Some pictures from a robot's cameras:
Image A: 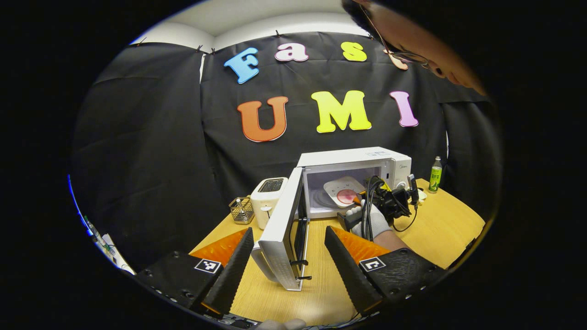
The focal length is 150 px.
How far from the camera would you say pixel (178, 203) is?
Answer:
24.0 inches or so.
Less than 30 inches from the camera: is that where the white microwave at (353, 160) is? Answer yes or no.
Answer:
yes
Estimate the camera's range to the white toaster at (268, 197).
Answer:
Approximately 17.5 inches.
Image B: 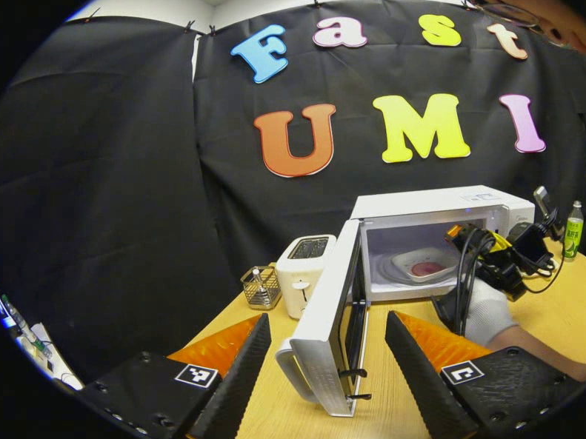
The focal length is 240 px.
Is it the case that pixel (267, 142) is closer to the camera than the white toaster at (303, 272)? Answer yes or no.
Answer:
no
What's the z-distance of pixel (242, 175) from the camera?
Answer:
I'd say 34.0 inches.
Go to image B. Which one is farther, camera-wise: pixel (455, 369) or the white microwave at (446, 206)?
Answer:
The white microwave at (446, 206) sits farther back.
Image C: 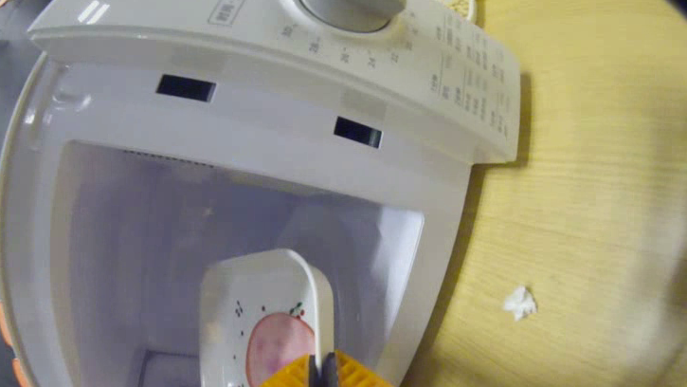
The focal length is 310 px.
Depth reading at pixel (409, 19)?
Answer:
Approximately 4.4 inches.
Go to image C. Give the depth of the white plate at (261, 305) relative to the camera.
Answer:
7.2 inches or so.
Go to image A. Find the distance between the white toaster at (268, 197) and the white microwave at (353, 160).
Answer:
They're about 11.5 inches apart.
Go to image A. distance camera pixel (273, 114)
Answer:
Estimated at 30.9 inches.
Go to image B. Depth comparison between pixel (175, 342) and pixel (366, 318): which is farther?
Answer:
I'd go with pixel (175, 342).
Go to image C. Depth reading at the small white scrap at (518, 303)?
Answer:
I'd say 5.5 inches.
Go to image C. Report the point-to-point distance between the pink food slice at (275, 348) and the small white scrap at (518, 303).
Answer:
Straight line: 5.9 inches.
